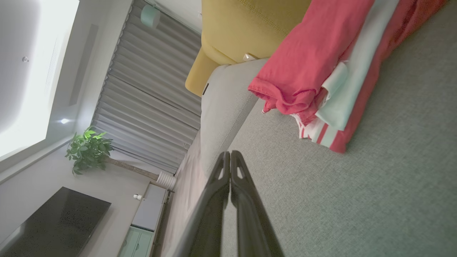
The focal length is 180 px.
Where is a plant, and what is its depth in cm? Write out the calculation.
Pixel: (87, 150)
Edges: (79, 174), (97, 132)
Size in pixels = √((97 − 79)² + (174 − 132)²) = 46 px
True size ≈ 78.3 cm
Distance = focal length × true size ÷ size in pixels = 180 × 78.3 ÷ 46 = 306.4 cm
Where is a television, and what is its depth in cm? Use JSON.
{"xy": [46, 221], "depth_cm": 200.4}
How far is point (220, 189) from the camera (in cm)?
7.5
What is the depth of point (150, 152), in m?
4.111
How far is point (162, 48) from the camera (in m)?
3.336
